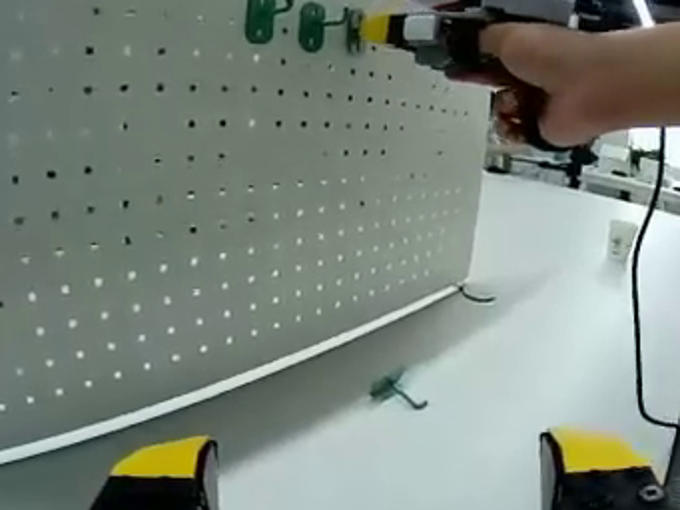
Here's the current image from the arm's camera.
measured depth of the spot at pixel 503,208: 48 inches
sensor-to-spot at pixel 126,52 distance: 9 inches
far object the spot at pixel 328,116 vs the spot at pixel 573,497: The spot at pixel 328,116
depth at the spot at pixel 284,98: 13 inches
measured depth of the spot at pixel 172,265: 12 inches
